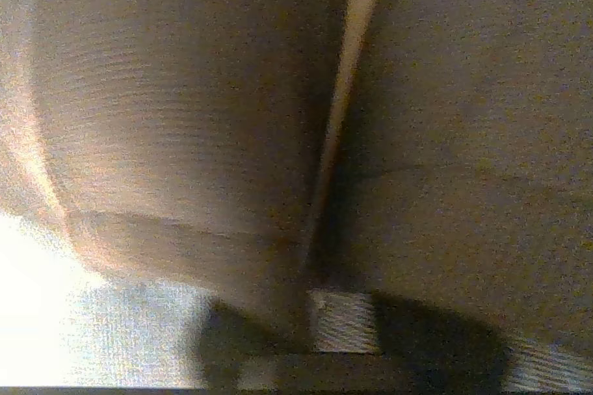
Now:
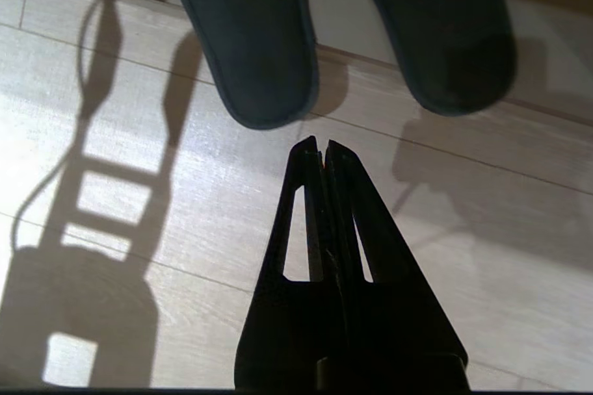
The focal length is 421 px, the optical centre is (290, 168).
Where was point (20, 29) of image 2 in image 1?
out of view
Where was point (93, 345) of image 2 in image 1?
out of view
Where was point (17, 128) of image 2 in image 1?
out of view
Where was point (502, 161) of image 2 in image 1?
out of view
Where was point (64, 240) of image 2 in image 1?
out of view
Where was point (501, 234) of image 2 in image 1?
out of view
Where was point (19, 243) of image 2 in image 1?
out of view
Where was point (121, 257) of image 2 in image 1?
out of view
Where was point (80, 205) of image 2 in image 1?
out of view
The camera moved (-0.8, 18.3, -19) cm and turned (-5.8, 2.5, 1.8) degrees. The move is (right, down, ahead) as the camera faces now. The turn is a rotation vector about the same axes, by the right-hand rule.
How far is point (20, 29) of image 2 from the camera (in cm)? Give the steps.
Match in image 1: out of view, so can't triangulate
Depth by eye ~ 42.3 cm
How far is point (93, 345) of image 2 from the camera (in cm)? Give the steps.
Match in image 1: out of view, so can't triangulate
Depth by eye ~ 46.0 cm
